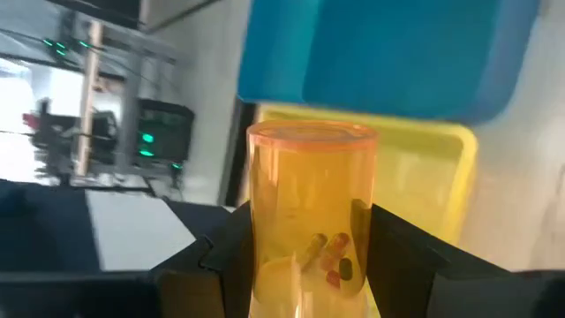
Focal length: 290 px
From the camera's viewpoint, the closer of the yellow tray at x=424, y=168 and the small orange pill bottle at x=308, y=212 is the small orange pill bottle.
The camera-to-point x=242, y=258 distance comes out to 7 centimeters.
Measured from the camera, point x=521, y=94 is 15 centimeters away.
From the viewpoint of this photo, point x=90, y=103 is 233 centimeters away.
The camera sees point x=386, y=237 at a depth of 8 centimeters.
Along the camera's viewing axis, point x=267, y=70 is 25 centimeters out.
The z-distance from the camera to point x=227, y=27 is 216 centimeters.
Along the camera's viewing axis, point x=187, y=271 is 6 centimeters out.
